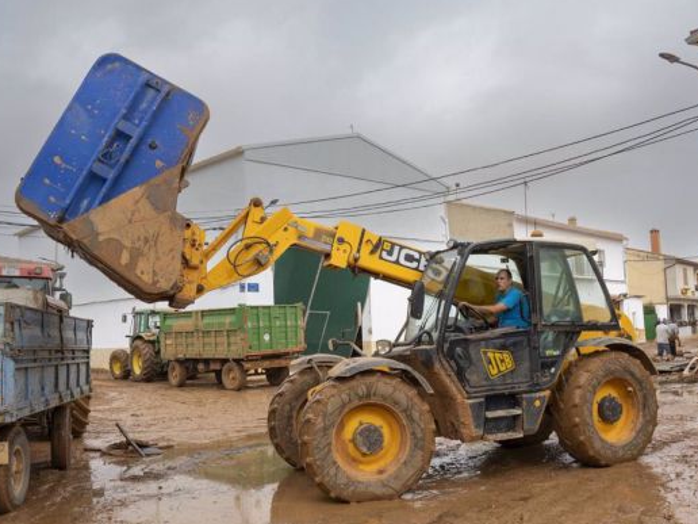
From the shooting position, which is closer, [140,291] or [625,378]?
[140,291]

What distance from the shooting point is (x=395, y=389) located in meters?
6.14

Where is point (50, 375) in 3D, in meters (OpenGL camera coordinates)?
(-2.99, -1.14, -7.13)

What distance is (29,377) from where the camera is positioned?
6272 mm

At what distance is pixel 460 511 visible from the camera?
5.64 metres

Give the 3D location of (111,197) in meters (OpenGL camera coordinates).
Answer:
(-1.99, 0.54, -5.94)

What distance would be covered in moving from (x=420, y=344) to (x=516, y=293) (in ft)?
3.60

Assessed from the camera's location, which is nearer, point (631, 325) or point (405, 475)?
point (405, 475)

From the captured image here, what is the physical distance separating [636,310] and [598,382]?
39894 millimetres

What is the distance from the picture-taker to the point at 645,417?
7.20 m

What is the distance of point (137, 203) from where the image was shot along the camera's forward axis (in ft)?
19.6

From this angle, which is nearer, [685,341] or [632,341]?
[632,341]

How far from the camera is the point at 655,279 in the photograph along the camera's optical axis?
48.5 metres

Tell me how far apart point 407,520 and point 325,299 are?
1948 centimetres

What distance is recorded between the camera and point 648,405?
7230 millimetres

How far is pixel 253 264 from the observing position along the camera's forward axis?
678 cm

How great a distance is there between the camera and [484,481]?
6.71 m

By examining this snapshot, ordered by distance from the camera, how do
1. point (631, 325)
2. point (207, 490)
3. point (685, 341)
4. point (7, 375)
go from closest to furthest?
point (7, 375), point (207, 490), point (631, 325), point (685, 341)

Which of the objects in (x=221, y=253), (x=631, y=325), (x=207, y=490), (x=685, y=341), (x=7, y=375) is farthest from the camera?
(x=685, y=341)

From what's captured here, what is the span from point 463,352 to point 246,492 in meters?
2.45

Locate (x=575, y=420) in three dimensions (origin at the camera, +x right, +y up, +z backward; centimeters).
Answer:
(219, -153, -674)

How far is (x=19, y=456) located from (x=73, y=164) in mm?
2691

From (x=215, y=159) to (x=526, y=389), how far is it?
828 inches
